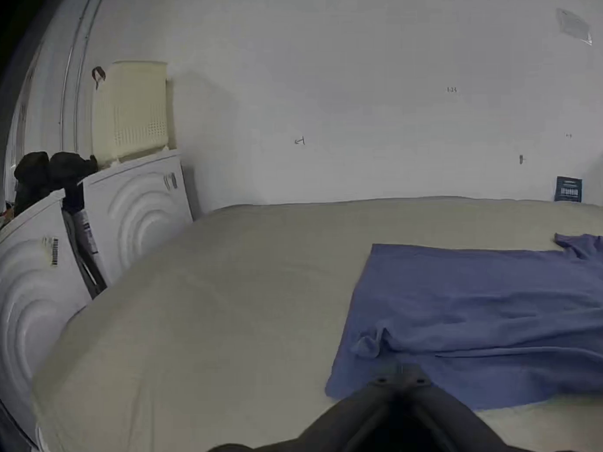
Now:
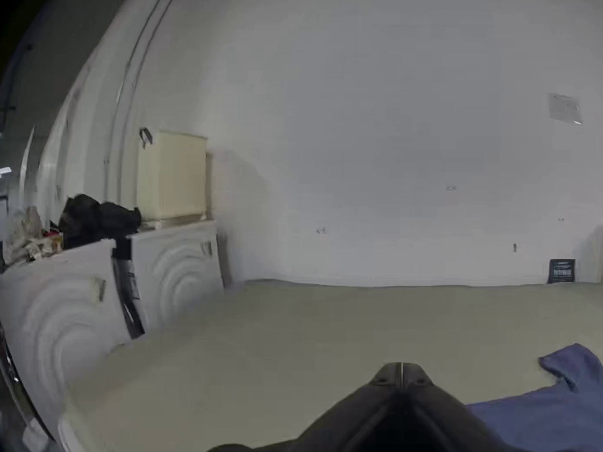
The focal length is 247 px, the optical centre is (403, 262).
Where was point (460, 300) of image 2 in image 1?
[467, 209]
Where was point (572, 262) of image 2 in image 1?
[579, 182]
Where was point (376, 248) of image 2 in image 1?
[365, 156]
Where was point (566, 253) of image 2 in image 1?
[573, 172]
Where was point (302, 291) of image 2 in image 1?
[280, 210]
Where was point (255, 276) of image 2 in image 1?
[228, 205]
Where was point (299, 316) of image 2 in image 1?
[278, 233]
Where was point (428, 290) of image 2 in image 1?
[428, 201]
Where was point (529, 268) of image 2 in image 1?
[535, 183]
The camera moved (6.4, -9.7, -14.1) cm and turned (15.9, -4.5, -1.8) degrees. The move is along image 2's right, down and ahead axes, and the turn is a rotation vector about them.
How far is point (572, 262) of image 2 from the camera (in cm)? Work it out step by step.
Same point in image 1: (579, 182)
Lens distortion: too large to triangulate
Depth by eye ≈ 118.5 cm
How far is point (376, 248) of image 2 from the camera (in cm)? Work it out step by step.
Same point in image 1: (365, 156)
Lens distortion: too large to triangulate
Depth by eye ≈ 121.1 cm
